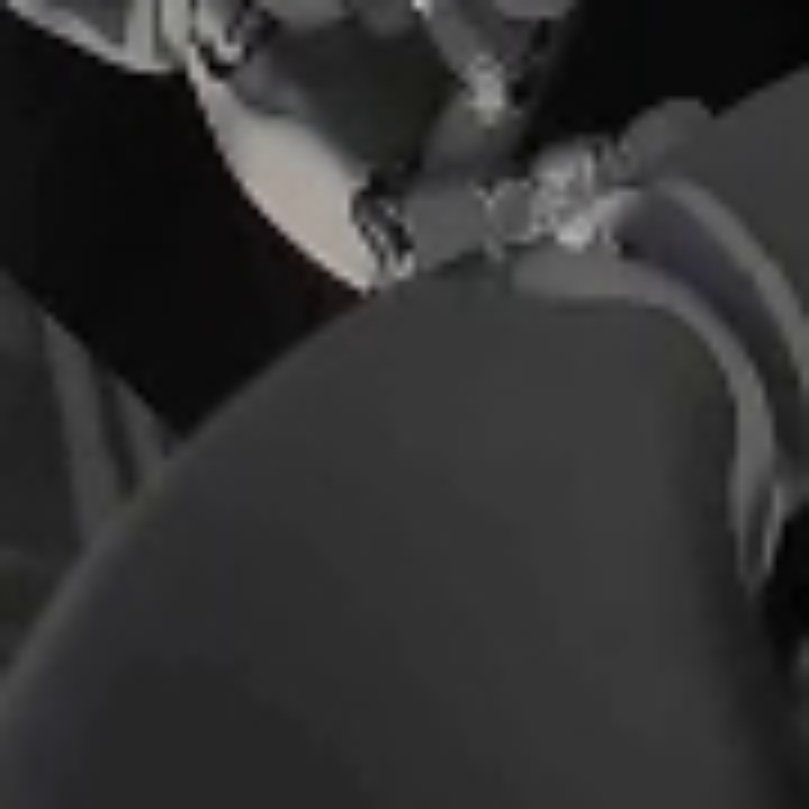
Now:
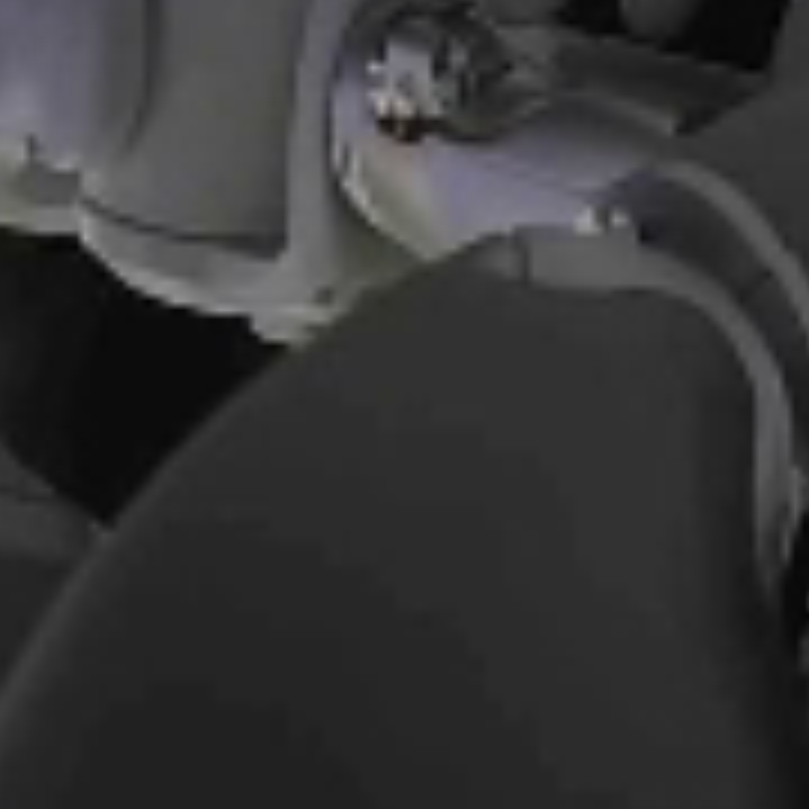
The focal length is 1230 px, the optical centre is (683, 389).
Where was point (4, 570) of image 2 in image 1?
out of view
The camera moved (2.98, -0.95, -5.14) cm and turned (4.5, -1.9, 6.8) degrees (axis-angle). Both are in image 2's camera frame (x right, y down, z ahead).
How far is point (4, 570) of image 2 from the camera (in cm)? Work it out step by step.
Same point in image 1: out of view, so can't triangulate
Estimated depth ≈ 253.2 cm
